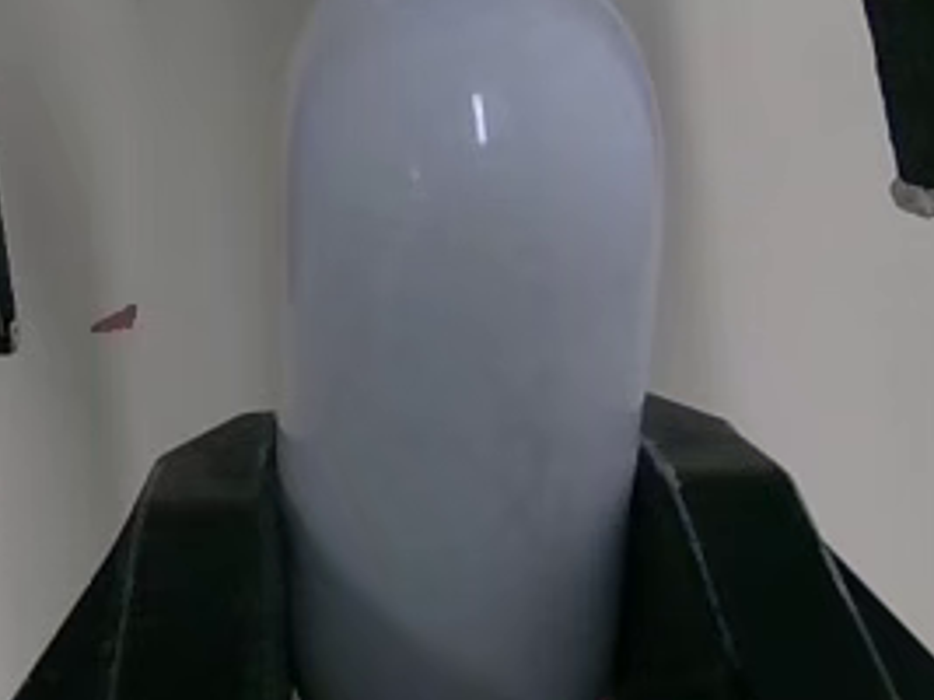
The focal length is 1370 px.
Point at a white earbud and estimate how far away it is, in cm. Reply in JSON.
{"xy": [473, 190], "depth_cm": 7.2}
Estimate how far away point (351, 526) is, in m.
0.08
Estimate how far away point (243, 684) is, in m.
0.07
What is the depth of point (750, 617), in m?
0.07
